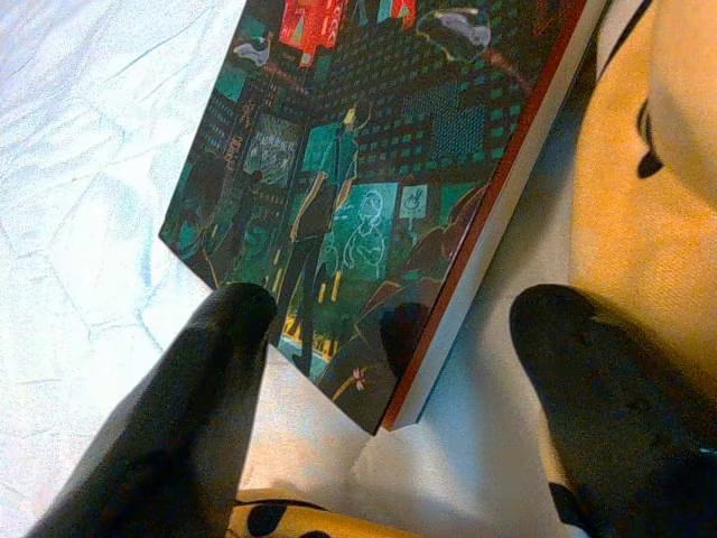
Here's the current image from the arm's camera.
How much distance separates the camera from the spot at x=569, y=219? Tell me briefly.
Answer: Along the camera's viewing axis, the spot at x=569, y=219 is 11.0 centimeters out.
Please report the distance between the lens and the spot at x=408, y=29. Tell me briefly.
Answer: From where the picture was taken, the spot at x=408, y=29 is about 12.9 centimeters away.
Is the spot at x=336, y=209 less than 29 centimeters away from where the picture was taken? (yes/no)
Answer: yes
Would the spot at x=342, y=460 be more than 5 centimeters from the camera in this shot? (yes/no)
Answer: yes
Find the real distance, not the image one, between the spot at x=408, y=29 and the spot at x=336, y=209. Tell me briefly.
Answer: The distance from the spot at x=408, y=29 to the spot at x=336, y=209 is 5.5 centimeters.
